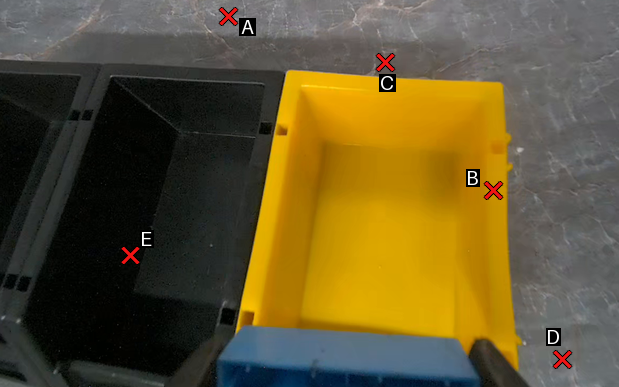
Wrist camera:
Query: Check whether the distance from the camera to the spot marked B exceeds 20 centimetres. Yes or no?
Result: no
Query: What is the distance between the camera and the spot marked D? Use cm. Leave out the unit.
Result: 20.7
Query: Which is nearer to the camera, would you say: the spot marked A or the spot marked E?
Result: spot marked E
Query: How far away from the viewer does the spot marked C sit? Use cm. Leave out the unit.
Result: 27.5
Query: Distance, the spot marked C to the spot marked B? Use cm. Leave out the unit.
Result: 15.2
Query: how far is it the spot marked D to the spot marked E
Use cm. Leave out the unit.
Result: 28.2
